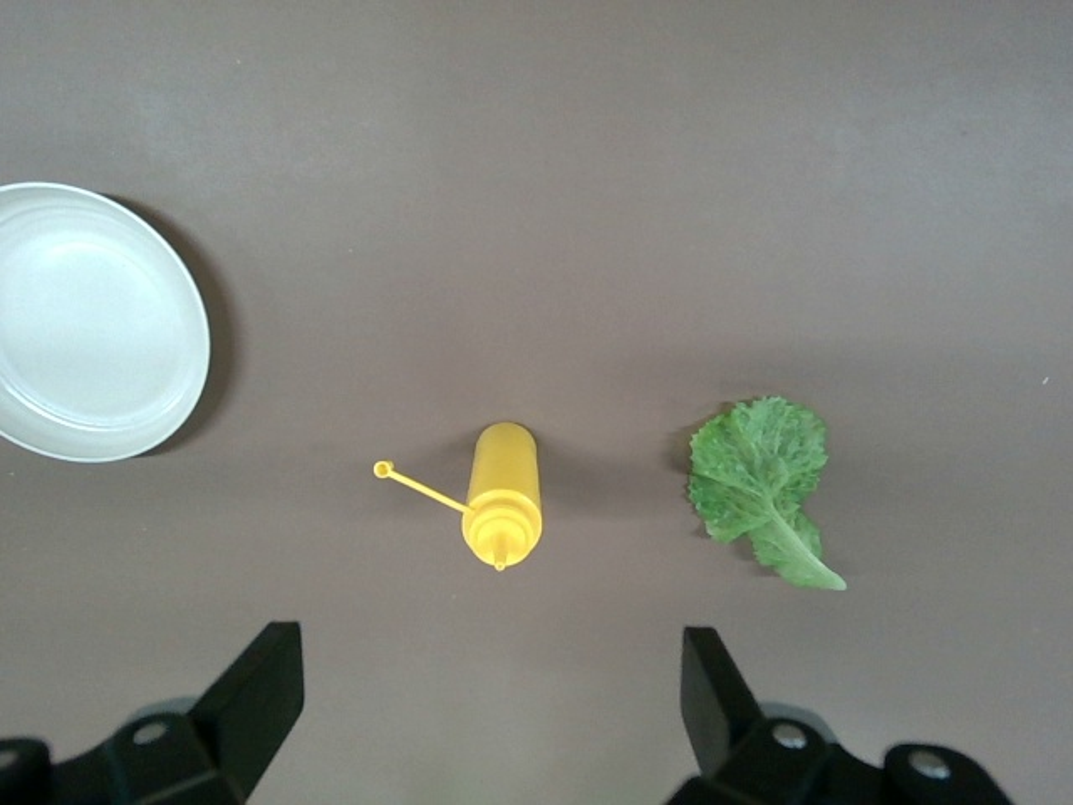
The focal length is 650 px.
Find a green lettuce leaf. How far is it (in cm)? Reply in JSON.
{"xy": [765, 477], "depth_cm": 50.1}
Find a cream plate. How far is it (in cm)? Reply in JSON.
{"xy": [94, 321], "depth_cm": 47.4}
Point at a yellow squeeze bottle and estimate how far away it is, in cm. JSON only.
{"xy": [503, 497], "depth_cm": 37.9}
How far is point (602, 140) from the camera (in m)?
0.454
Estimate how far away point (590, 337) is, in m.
0.491
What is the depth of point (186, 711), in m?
0.113
